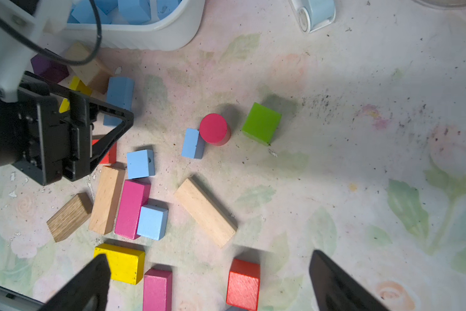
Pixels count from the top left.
To reach the green cube at (262, 119), the hand has to go right.
Before approaching the red block at (244, 274), the arm must first move 3.6 centimeters to the right and 10.6 centimeters down.
The Euclidean distance from the gripper fingertips to the blue cube at (152, 214) is 16.0 centimeters.
The gripper, to aim squarely at the green cube at (262, 119), must move in the image up.
